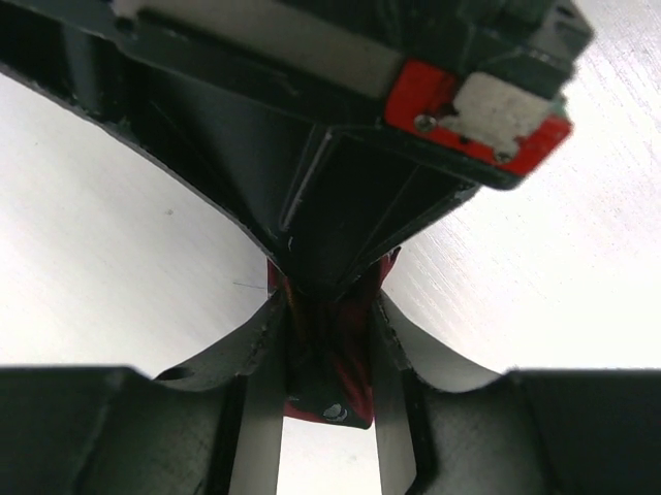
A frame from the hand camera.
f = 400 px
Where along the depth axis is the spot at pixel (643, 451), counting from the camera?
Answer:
Approx. 3.0 centimetres
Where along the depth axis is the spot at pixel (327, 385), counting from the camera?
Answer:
Approx. 13.2 centimetres
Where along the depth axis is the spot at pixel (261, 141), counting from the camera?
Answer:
Approx. 7.9 centimetres
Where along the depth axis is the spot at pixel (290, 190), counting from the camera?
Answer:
Approx. 8.7 centimetres
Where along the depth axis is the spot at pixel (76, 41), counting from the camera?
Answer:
Approx. 6.3 centimetres
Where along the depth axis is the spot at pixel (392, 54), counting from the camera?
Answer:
Approx. 5.1 centimetres
